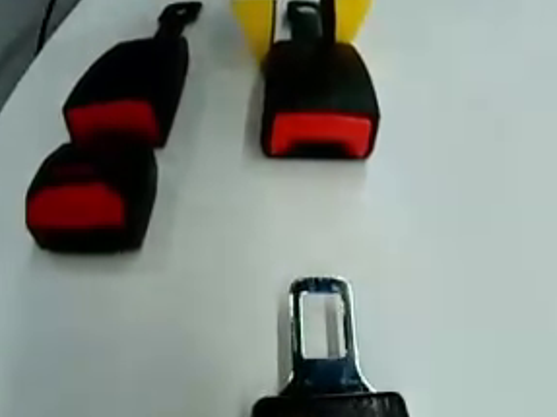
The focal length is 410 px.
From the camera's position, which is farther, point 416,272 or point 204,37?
point 204,37

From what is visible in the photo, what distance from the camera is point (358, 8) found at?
21.1 centimetres

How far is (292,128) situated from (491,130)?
12.7 cm

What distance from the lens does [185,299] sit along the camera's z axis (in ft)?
0.516

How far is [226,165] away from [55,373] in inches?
4.72

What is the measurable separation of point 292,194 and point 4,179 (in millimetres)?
160

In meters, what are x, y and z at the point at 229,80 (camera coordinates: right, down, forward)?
(-0.029, -0.076, 0.234)

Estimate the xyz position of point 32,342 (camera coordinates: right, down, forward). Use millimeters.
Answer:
(-105, 50, 145)

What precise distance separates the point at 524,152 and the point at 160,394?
0.231 m

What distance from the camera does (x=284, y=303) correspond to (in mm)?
157

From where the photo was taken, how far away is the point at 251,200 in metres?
0.185

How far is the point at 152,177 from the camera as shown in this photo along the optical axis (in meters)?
0.171

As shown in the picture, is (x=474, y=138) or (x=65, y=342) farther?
(x=474, y=138)

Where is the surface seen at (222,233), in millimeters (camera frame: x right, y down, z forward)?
(-24, 10, 175)

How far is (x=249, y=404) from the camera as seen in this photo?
0.442 ft

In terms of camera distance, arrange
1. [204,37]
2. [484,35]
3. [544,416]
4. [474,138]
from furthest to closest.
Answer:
[484,35] > [204,37] > [474,138] > [544,416]

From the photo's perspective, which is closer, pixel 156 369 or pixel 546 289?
pixel 156 369

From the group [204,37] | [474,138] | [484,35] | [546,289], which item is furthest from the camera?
[484,35]

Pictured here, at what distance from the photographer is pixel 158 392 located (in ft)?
0.446

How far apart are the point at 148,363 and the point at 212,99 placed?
0.471 feet

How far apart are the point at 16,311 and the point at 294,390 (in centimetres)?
12.6

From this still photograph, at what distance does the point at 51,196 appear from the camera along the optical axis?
14.8cm

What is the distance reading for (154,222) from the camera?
0.178 metres
